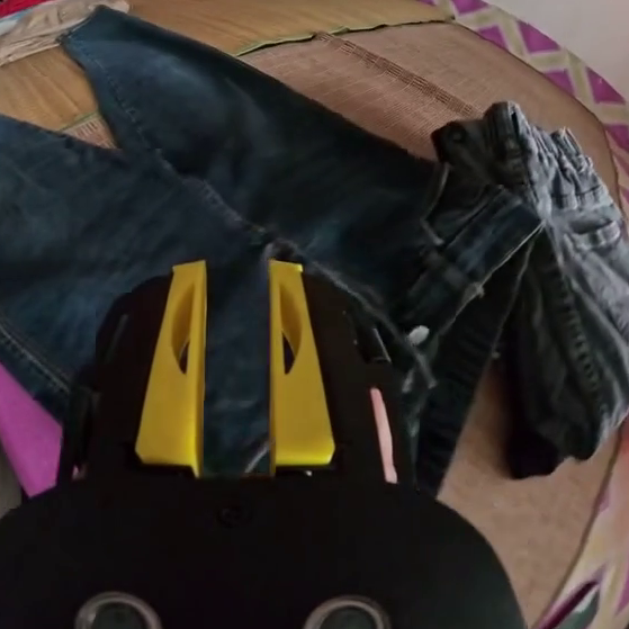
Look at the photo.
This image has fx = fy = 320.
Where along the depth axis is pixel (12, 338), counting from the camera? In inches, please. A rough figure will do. Pixel (12, 338) sits about 10in away.
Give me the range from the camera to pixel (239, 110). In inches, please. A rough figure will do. The camera is 20in from pixel (239, 110).
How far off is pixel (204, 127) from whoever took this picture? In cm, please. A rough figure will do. Its depth is about 47cm.
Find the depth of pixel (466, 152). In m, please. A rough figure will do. Pixel (466, 152) sits about 0.40m away.
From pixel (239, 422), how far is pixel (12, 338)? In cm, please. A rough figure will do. It's about 28cm.
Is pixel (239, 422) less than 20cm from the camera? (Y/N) N.
